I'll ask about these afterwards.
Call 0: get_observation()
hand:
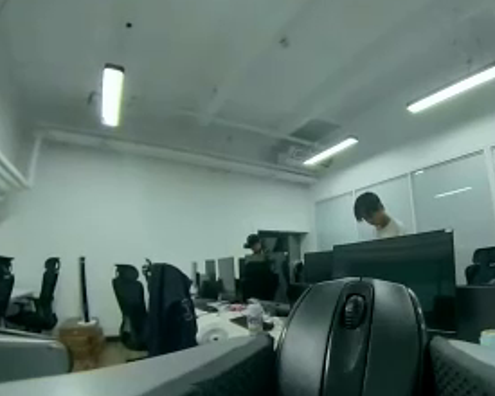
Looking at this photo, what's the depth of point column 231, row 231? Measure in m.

5.79 m.

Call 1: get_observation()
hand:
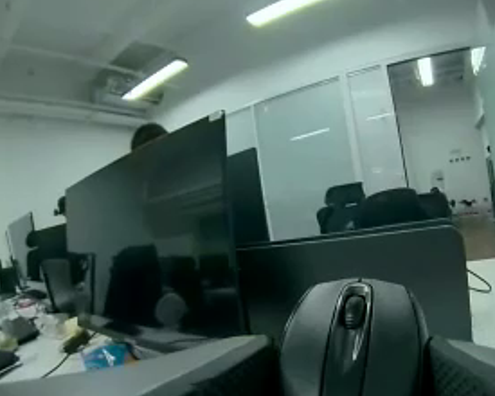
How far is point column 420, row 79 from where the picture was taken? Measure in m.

2.99 m.

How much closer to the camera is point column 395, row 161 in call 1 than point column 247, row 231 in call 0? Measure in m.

3.05 m.

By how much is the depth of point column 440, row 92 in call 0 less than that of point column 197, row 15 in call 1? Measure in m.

1.23 m.

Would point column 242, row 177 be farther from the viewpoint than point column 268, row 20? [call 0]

Yes.

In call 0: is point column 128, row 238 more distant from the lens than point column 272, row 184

No.

